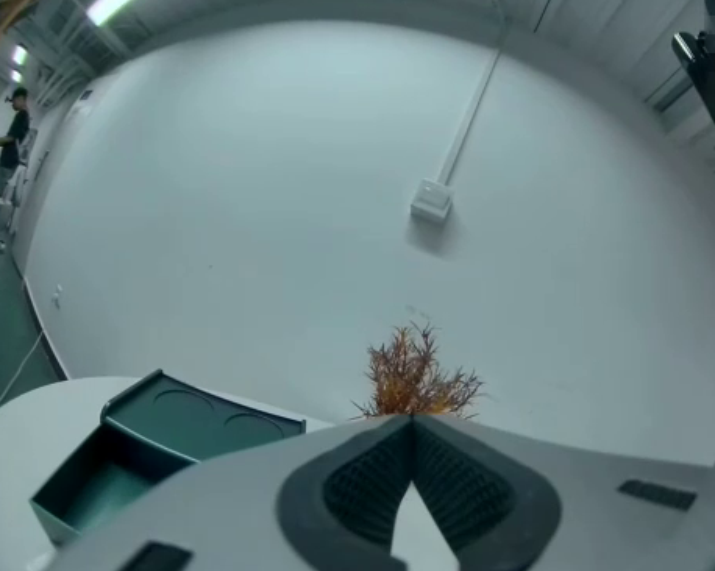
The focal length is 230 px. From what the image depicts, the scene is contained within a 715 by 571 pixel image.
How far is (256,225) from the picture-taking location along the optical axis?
0.64 meters

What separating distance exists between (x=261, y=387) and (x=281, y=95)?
36.64 inches

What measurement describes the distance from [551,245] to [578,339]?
0.27 m

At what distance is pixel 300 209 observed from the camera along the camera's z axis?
62.4 centimetres

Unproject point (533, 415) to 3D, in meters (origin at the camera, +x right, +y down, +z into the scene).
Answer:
(0.430, 0.332, 0.436)

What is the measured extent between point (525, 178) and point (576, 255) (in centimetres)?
26.4

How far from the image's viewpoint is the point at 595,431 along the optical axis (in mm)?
381

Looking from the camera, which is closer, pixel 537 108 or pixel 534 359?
pixel 534 359

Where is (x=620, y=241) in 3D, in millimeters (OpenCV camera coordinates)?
(789, -158, 445)

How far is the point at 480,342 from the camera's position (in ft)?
1.62

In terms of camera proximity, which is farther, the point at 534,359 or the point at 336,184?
the point at 336,184

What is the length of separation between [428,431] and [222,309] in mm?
667

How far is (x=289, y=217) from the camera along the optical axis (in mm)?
626

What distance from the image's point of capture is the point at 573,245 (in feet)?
1.57

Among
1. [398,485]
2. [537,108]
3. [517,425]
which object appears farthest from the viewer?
[537,108]

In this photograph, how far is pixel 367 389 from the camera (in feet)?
1.72

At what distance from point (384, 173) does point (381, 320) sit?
0.39 metres

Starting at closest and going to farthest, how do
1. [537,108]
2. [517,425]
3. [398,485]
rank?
1. [398,485]
2. [517,425]
3. [537,108]

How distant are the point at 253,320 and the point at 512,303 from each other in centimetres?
65.4

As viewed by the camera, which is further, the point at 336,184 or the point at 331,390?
the point at 336,184

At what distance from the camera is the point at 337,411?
20.77 inches

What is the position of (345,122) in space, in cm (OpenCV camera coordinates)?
(-5.2, -49.1, 65.0)

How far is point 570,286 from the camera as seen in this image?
0.47 metres
